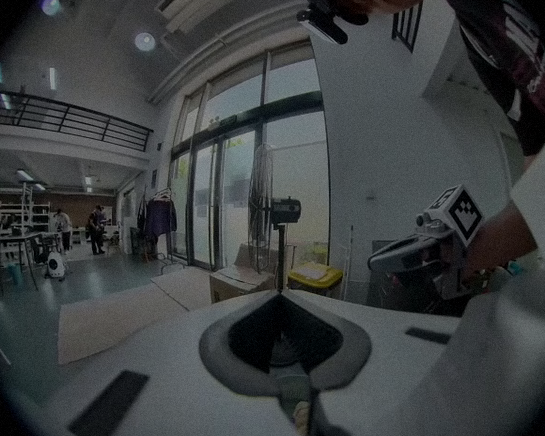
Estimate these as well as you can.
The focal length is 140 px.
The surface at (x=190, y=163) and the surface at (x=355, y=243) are 3.049 m apart.
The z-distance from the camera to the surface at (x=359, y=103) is 1.106 m.
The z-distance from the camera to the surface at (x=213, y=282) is 1.113 m.
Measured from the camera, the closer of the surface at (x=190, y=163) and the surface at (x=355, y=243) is the surface at (x=355, y=243).
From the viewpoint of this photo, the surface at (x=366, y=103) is 1.073 m away.
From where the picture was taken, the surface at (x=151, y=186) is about 2.851 m away.
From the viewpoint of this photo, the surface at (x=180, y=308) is 1.203 m away.
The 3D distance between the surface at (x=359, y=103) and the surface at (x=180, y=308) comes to 2.866 m.
